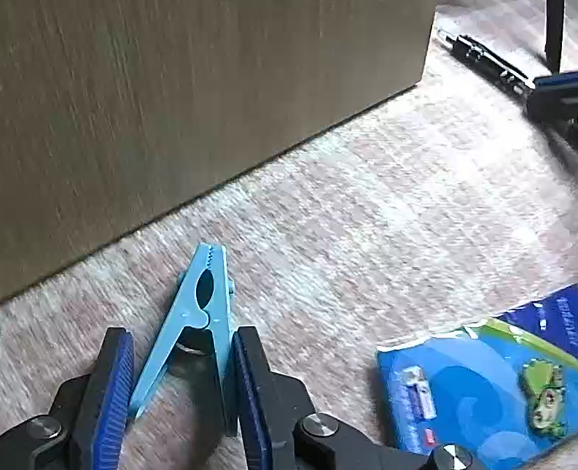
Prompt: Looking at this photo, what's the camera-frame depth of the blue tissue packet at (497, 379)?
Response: 13.2 centimetres

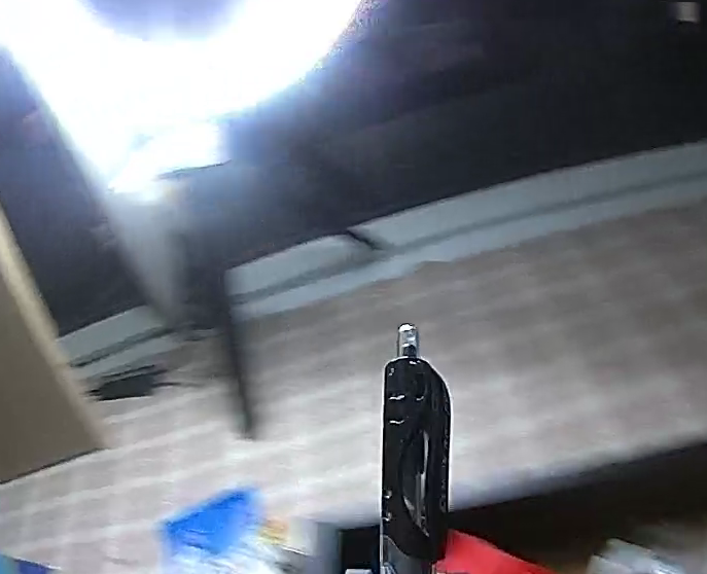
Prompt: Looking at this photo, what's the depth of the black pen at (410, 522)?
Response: 11.6 centimetres

